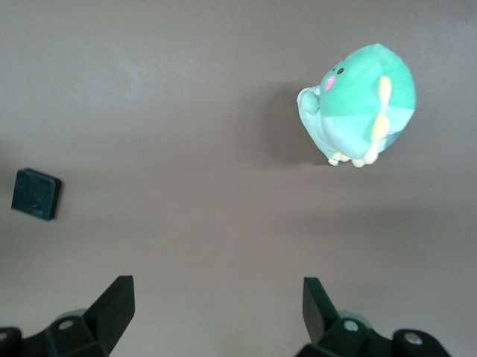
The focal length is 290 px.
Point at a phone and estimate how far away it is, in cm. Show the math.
Pixel: (36, 193)
Opposite edges: (14, 190), (57, 198)
Span in the image = √((57 - 14)² + (198 - 190)²) = 44 px
Real span ≈ 7.8 cm
Depth = focal length × real span / span in the image = 290 × 7.8 / 44 = 51.4 cm
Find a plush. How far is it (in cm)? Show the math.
Pixel: (361, 104)
Opposite edges: (333, 68), (390, 144)
Span in the image = √((390 - 333)² + (144 - 68)²) = 95 px
Real span ≈ 11.0 cm
Depth = focal length × real span / span in the image = 290 × 11.0 / 95 = 33.6 cm
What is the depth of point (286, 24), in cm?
45.3
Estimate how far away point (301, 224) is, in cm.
52.5
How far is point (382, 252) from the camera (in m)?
0.529
